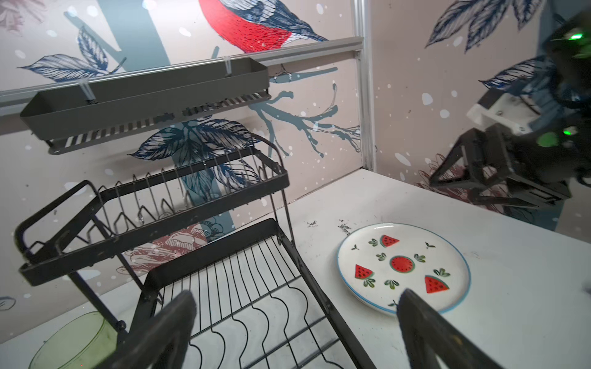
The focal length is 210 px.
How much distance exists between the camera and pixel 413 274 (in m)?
0.35

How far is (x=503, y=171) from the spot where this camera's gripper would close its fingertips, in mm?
265

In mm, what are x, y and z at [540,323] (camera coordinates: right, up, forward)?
(338, -184, 284)

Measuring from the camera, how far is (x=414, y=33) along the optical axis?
548 millimetres

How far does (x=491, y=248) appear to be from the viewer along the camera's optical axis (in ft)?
1.31

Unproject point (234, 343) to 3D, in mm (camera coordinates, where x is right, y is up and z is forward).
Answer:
(-93, -239, 323)

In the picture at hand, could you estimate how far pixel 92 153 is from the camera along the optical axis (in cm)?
46.8

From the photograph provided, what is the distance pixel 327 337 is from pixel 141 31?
0.67m

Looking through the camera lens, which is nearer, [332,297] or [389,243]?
[332,297]

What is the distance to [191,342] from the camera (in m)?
0.34

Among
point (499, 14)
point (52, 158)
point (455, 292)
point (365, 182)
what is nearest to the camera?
point (455, 292)

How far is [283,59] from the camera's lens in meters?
0.57

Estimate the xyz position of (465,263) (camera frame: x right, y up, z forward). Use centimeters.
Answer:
(27.4, -12.6, 33.2)

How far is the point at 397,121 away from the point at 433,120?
0.388 feet

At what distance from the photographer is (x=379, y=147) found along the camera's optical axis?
0.80 m

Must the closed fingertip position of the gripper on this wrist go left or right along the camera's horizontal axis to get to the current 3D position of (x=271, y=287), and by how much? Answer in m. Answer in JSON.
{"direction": "left", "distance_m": 0.043}

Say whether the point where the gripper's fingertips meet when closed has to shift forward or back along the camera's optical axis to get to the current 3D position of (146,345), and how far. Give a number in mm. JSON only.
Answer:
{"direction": "back", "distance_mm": 28}

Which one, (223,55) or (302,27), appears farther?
(302,27)

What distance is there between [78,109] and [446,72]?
75.0 cm

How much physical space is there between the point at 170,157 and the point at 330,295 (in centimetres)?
49.5

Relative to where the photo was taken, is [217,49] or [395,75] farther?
[395,75]

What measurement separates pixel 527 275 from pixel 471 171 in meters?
0.26

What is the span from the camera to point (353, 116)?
78.4cm

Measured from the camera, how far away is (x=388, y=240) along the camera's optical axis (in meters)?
0.43

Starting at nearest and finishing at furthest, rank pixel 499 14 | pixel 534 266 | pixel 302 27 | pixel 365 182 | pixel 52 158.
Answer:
pixel 534 266
pixel 499 14
pixel 52 158
pixel 302 27
pixel 365 182

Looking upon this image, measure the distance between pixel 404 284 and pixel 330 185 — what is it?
1.461ft

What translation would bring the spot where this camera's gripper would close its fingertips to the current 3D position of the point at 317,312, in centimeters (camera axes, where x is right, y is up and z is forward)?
(4.0, -15.5, 25.0)
